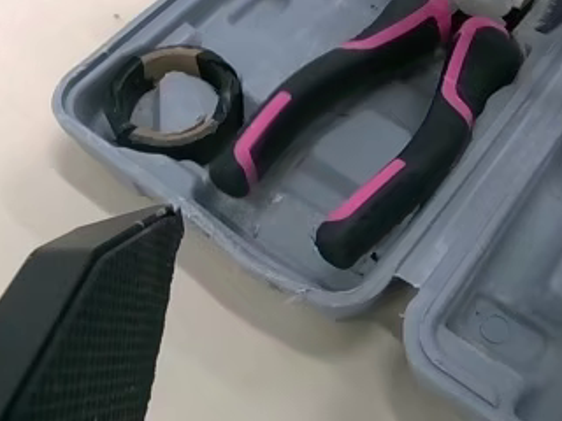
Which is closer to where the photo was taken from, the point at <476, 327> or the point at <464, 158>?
the point at <476, 327>
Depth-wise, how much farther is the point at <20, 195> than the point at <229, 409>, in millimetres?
40 millimeters
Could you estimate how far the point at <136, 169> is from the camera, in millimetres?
206 millimeters
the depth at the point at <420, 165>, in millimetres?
193 millimeters
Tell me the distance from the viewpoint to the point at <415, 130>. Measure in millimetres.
207 millimeters
